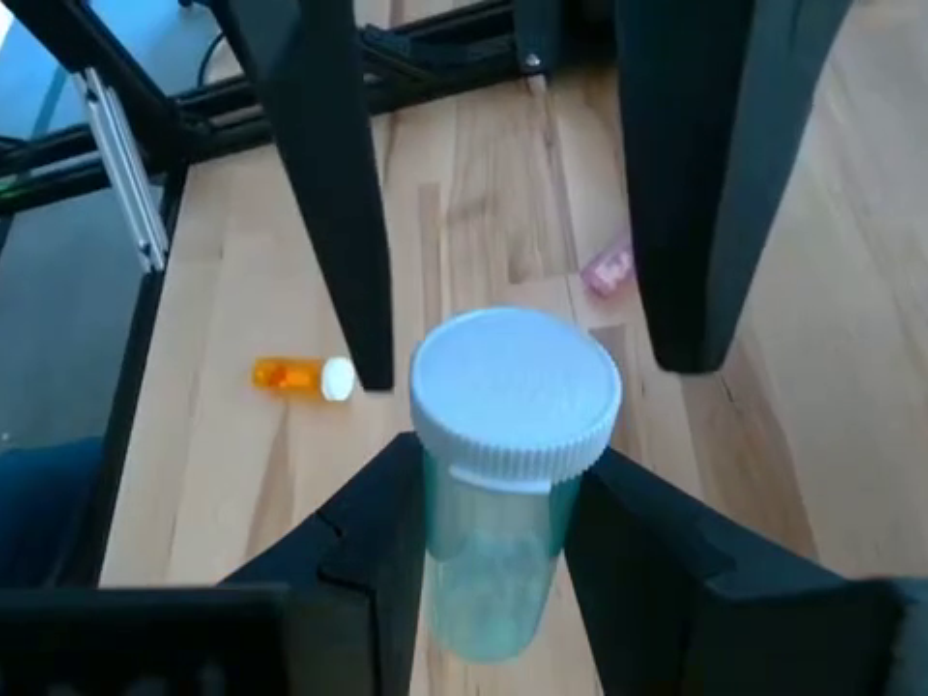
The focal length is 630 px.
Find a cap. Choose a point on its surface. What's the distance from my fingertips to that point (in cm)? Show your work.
Where the fingertips would meet: at (498, 455), depth ~ 10.9 cm
Cap: at (513, 379), depth ~ 8.3 cm
Forward = object depth - fingertip depth = 8.3 - 10.9 = -2.6 cm
Right of the fingertips ~ -0.1 cm
Down from the fingertips ~ -1.4 cm
Total distance = sqrt(forward**2 + right**2 + down**2) = sqrt((-2.6)**2 + (-0.1)**2 + (-1.4)**2) = 3.0 cm
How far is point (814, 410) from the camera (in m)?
0.306
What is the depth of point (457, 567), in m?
0.097
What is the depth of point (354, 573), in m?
0.060
